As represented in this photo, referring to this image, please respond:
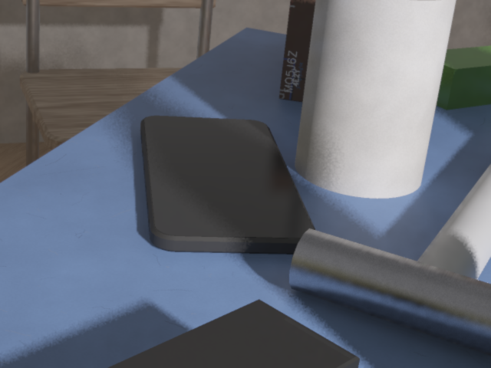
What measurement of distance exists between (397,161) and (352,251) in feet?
0.402

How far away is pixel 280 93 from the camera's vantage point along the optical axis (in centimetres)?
61.8

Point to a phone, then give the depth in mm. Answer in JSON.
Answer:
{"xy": [219, 187], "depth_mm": 453}

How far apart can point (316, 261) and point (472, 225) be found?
0.080m

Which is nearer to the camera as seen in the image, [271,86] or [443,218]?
[443,218]

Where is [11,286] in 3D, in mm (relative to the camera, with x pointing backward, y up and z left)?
(-364, -41, 94)

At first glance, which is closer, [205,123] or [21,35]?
[205,123]

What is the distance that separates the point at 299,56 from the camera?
606 millimetres

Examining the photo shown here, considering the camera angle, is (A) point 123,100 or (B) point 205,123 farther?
(A) point 123,100

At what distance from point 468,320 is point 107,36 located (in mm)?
2488

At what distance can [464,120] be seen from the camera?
2.021ft

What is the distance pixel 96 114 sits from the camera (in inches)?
67.91

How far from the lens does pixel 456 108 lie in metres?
0.639

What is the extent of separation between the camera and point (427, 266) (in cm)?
35.8

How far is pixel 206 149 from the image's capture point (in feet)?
1.635

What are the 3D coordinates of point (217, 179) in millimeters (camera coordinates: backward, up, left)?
(-462, 2, 14)

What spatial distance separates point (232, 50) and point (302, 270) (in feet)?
1.264

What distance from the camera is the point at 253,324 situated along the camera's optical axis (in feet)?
0.927
